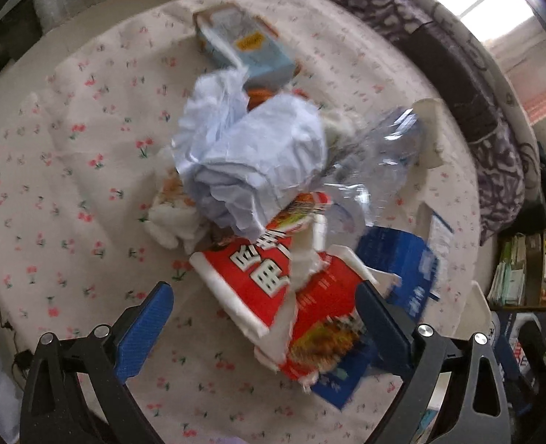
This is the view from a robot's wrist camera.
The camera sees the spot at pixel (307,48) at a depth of 0.218 m.
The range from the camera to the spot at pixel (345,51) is 0.237 m.
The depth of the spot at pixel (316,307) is 0.128 m.
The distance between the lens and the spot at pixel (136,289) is 0.136 m.
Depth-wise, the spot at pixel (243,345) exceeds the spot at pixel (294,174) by 0.029 m.
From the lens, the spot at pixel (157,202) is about 0.130 m away.
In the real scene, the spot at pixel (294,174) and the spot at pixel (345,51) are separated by 0.255 m, point to point.
